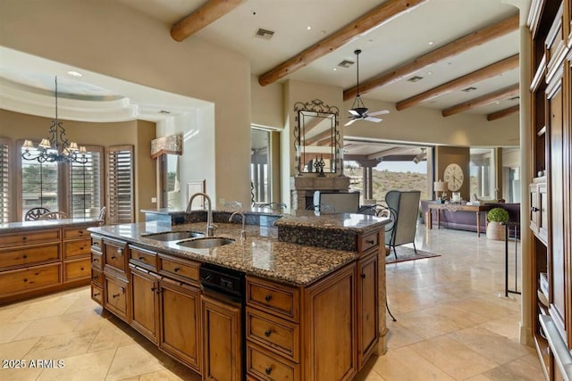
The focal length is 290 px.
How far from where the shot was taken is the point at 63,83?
5.01 m

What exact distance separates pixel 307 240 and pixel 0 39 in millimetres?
3512

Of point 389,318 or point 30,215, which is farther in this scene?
point 30,215

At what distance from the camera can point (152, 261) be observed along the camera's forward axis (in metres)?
2.23

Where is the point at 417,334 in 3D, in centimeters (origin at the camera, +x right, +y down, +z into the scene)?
(117, 128, 256)

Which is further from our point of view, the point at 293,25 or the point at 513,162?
the point at 513,162

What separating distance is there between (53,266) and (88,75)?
2.44m

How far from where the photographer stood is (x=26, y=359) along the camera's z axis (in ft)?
7.55

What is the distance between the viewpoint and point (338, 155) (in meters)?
7.15

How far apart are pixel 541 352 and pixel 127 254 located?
327 centimetres

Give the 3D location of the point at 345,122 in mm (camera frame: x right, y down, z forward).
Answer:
(1556, -1778, 7535)

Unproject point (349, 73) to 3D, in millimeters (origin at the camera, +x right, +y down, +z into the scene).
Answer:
(1408, -2616, 6430)

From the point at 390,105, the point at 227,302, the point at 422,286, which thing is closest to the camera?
the point at 227,302

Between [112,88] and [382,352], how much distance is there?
451 cm

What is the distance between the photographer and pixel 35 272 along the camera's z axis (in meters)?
3.52

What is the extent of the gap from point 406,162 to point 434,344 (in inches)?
438

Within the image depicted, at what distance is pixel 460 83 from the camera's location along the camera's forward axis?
6.84m

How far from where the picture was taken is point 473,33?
15.9ft

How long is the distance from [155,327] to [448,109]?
1013 centimetres

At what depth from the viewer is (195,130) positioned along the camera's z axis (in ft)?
16.8

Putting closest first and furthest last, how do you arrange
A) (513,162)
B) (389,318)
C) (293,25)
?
(389,318) < (293,25) < (513,162)

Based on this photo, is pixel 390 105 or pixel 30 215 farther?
pixel 390 105

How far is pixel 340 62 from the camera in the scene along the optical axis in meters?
5.80
